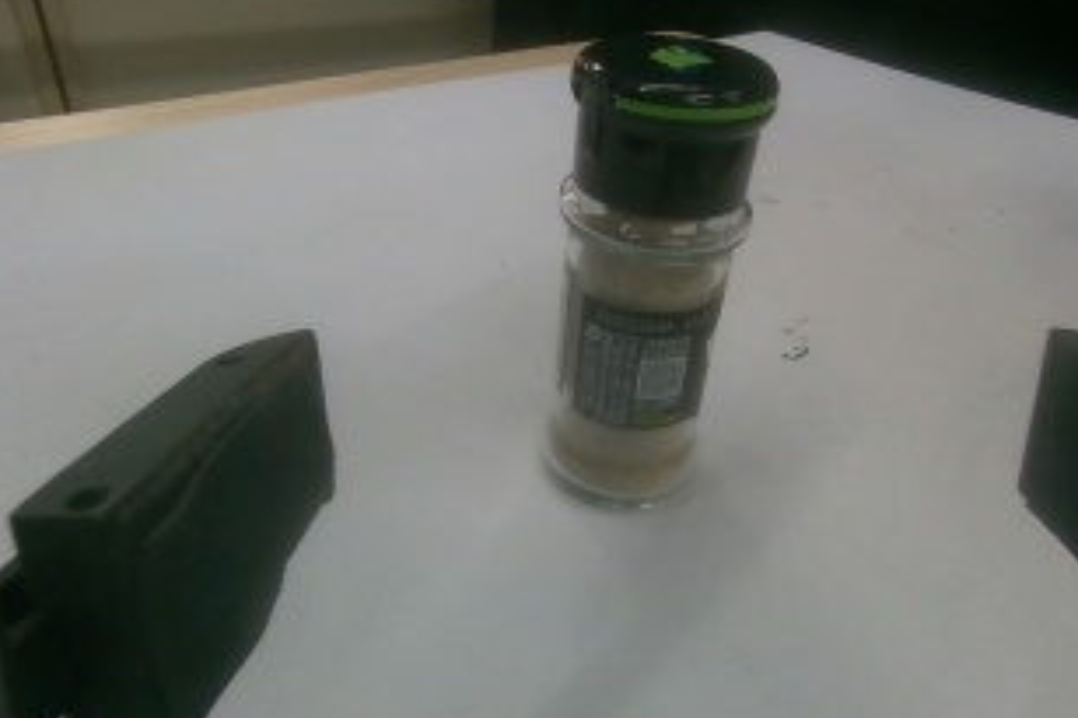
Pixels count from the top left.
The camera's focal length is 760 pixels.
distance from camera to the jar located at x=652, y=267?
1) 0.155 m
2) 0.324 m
1
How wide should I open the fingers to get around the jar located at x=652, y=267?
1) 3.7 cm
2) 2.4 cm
1
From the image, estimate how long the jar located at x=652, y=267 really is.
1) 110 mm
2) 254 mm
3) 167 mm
1
